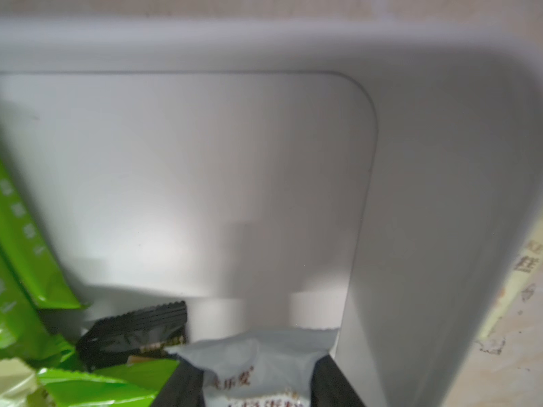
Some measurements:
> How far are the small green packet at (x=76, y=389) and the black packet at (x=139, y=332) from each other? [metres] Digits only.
0.027
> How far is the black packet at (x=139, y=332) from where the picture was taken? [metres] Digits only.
0.107
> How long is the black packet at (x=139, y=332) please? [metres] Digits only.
0.050
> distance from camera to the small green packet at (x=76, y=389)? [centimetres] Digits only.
9.0
